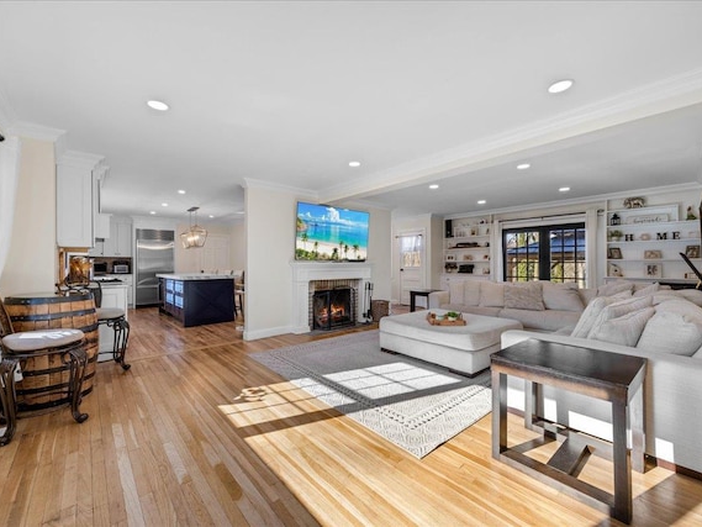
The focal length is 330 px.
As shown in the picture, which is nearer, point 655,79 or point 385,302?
point 655,79

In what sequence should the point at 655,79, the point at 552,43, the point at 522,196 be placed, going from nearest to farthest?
the point at 552,43 < the point at 655,79 < the point at 522,196

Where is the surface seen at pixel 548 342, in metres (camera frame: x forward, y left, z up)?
(2.25, -1.36, -0.55)

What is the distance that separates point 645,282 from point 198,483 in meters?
7.13

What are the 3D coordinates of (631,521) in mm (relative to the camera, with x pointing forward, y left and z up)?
(1465, -1253, -1155)

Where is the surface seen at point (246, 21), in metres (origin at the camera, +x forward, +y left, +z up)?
(1.69, 0.54, 1.25)

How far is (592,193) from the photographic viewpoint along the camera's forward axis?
5776mm

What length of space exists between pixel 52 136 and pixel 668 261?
857 centimetres

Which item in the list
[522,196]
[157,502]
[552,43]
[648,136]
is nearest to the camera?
[157,502]

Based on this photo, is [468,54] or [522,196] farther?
[522,196]

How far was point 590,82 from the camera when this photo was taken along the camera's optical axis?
227 centimetres

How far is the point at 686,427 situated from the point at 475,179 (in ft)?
12.4

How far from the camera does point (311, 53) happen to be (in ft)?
6.39

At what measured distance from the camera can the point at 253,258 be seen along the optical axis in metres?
4.96

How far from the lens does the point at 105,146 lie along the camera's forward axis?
11.4 ft

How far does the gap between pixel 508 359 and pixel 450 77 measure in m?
1.86

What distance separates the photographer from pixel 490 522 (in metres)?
1.48

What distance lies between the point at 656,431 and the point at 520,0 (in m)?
2.42

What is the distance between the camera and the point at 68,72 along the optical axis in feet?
7.00

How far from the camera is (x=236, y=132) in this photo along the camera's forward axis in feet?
10.3

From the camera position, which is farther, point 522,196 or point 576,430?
point 522,196

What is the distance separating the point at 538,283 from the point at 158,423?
5229 mm

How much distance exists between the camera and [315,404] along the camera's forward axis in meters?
2.71
